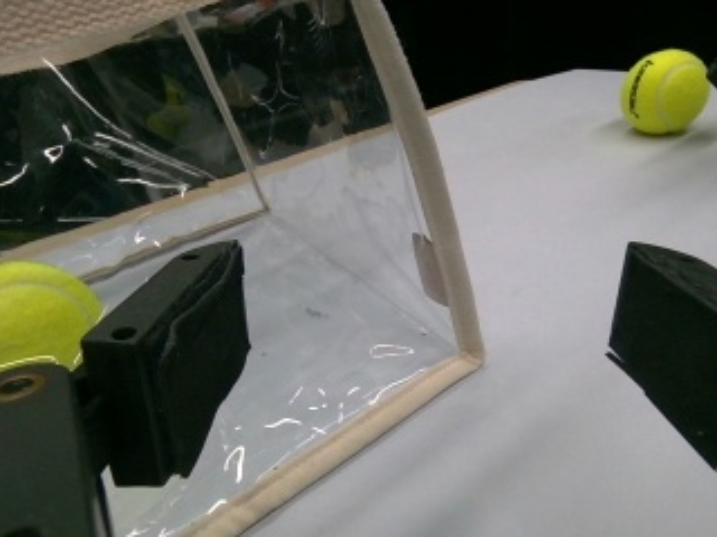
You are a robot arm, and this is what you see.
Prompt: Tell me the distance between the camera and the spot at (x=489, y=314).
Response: 23.9cm or so.

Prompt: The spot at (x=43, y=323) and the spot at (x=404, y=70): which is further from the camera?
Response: I think the spot at (x=43, y=323).

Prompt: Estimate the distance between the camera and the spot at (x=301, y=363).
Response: Depth: 23.4cm.

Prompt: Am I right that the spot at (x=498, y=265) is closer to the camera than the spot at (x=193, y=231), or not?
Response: Yes.

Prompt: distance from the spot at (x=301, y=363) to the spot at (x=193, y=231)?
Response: That's roughly 19.0cm.

